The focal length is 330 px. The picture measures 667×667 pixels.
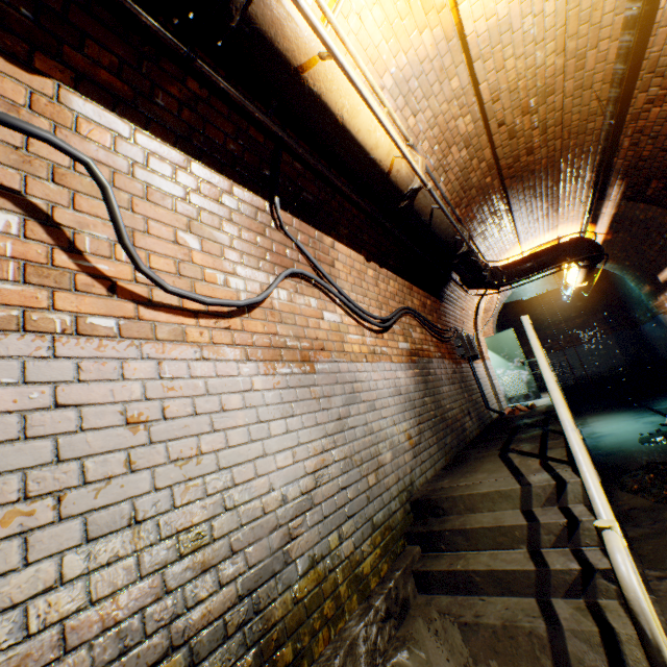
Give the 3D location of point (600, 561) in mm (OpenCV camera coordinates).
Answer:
(1555, 1324, 1939)

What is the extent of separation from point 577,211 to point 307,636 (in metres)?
8.78

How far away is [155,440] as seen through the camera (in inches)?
55.7

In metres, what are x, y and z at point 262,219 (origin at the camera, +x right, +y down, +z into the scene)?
(-0.52, -0.83, 2.43)

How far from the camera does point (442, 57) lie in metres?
3.20

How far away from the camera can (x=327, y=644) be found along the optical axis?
1768 mm

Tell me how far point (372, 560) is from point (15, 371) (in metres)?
2.30

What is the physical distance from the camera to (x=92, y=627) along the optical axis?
1.06 m

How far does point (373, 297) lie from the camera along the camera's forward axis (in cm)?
388

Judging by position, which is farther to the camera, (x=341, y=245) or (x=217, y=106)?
(x=341, y=245)

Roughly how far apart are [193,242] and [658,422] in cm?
1001

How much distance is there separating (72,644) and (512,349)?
10.7 m

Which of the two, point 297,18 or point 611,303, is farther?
point 611,303

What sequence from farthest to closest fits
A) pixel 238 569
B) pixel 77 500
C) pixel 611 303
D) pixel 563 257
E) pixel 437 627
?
pixel 611 303, pixel 563 257, pixel 437 627, pixel 238 569, pixel 77 500

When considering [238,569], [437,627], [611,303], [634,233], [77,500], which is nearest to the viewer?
[77,500]

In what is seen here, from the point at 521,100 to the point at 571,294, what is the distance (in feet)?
24.8

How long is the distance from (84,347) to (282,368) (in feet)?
3.73

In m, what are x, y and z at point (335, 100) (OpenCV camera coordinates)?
(0.01, -1.39, 1.98)

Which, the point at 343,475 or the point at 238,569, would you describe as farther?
the point at 343,475

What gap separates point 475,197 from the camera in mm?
5578

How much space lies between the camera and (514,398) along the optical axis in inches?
385

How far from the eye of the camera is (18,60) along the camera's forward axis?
132 centimetres

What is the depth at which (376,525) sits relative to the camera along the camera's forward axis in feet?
8.17
